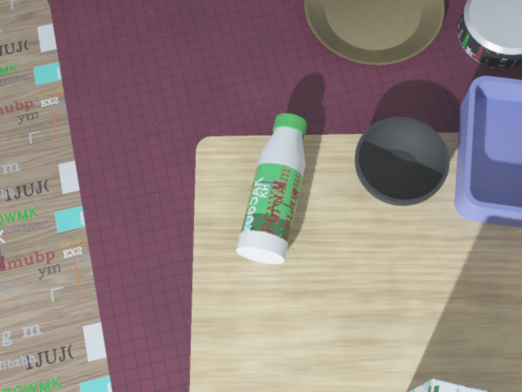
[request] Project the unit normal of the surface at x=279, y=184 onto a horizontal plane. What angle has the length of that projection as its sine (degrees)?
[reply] 11
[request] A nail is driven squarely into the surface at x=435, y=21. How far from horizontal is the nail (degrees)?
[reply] 68
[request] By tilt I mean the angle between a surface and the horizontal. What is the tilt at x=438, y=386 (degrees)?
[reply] 1
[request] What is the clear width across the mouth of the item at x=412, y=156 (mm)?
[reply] 79
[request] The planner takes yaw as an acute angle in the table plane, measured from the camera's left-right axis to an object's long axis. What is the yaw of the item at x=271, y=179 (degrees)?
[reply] 77
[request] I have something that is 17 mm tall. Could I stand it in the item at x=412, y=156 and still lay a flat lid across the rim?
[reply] yes
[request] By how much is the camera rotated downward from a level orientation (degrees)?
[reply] 69
